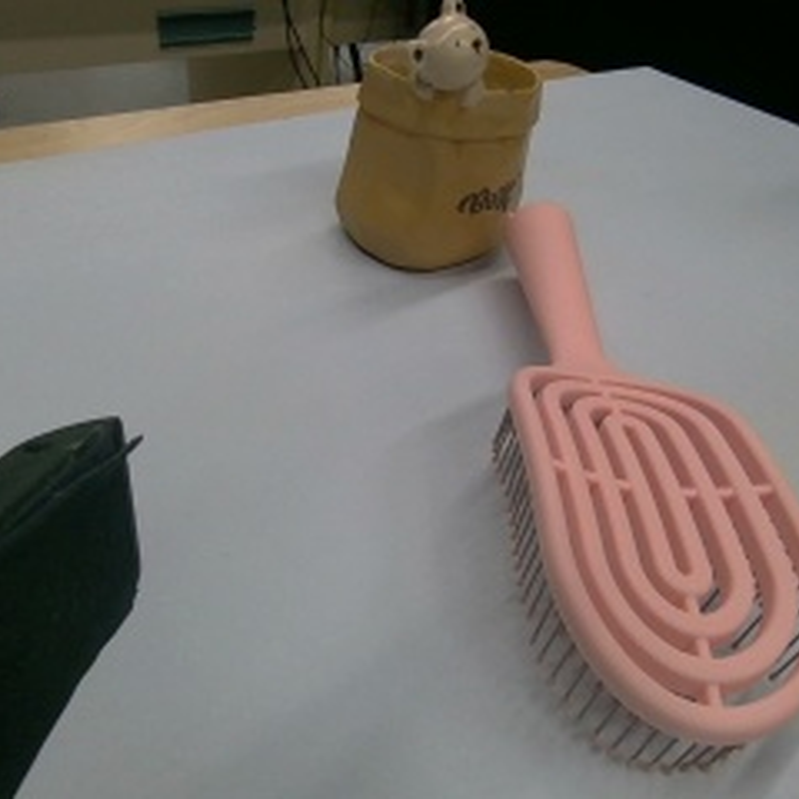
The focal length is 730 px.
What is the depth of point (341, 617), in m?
0.18
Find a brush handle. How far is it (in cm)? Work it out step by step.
Pixel: (540, 241)
Edge pixels: (529, 295), (584, 282)
Apparent size = sqrt((584 - 529)**2 + (295 - 282)**2) = 57 px
Real size ~ 2.2 cm
Distance from the camera = focal length * real size / apparent size = 730 * 2.2 / 57 = 28.2 cm
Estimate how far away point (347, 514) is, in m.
0.21
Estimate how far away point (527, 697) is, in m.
0.17
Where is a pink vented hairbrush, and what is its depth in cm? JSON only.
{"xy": [684, 610], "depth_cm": 16.3}
